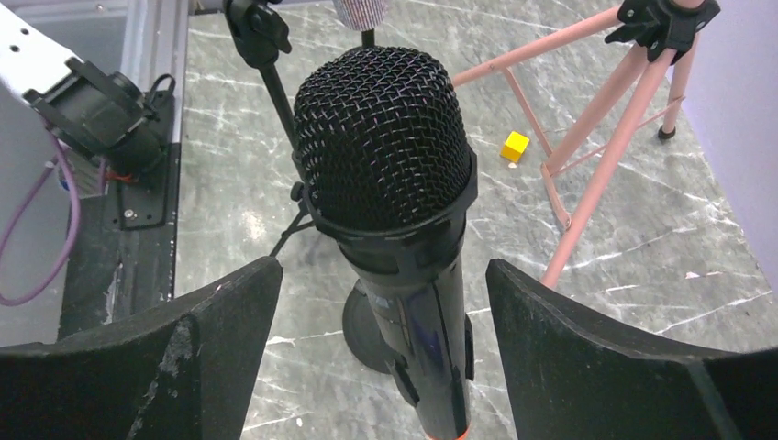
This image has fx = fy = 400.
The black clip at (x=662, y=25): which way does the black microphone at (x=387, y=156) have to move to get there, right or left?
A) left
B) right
B

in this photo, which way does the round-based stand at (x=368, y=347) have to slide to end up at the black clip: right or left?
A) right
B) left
A

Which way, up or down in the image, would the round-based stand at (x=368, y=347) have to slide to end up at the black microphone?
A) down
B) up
B

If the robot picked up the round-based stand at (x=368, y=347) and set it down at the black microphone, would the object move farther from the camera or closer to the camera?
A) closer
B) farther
A

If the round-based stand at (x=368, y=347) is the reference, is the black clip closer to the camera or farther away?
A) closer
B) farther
A

